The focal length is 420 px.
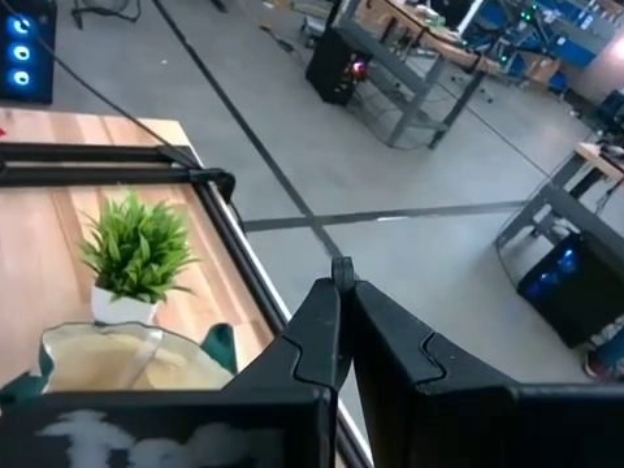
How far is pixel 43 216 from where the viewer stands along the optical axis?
534 millimetres

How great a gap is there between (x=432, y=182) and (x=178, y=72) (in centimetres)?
194.8

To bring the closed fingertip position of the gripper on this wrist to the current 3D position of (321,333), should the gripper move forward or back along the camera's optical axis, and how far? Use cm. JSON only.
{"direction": "back", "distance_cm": 3.4}

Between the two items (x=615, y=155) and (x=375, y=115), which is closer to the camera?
(x=615, y=155)

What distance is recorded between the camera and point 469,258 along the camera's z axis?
261.5 centimetres

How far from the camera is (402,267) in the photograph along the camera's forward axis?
88.94 inches

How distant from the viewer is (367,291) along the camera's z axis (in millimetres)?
98

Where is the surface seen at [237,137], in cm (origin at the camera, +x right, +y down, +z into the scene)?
(-44.1, -57.1, 248.4)

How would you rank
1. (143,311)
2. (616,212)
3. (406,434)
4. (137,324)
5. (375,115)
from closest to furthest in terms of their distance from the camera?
1. (406,434)
2. (137,324)
3. (143,311)
4. (375,115)
5. (616,212)

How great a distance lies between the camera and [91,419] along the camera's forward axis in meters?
0.03

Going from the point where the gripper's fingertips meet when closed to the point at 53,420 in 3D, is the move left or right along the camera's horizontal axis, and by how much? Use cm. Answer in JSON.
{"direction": "left", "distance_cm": 3.0}

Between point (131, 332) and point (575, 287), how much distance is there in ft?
8.40

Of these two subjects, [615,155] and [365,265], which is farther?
[615,155]

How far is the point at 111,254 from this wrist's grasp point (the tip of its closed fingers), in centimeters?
34.2

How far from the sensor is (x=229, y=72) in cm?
306.4

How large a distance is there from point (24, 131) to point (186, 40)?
287.1cm

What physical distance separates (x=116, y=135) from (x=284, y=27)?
4114mm

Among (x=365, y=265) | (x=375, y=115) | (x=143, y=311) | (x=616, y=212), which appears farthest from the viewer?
(x=616, y=212)

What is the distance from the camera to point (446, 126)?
3.51 meters

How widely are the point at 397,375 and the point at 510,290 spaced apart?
2756mm

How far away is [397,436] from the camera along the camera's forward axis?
0.07m

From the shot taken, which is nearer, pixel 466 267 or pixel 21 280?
pixel 21 280

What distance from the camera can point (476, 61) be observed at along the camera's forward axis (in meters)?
3.01

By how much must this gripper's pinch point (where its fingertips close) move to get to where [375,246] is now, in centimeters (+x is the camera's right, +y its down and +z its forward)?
(33.0, 4.8, 218.3)

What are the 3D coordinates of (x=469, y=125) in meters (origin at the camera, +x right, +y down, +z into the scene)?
(1.744, -1.201, 4.644)

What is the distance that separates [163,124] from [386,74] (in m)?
3.11

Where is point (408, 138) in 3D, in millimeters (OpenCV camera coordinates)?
(819, -810, 3569)
